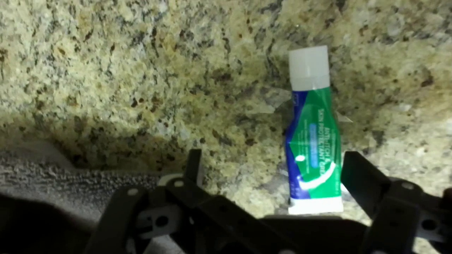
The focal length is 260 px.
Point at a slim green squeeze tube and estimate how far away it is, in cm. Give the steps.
Position in the image: (313, 138)
Endpoints: (286, 131), (337, 128)
Size in the image = sqrt((337 - 286)^2 + (131 - 128)^2) = 51 px
Actual size ≈ 3.2 cm
Distance = focal length * actual size / size in the image = 260 * 3.2 / 51 = 16.3 cm
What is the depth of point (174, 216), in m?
0.11
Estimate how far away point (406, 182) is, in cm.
11.7
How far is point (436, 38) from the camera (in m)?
0.16
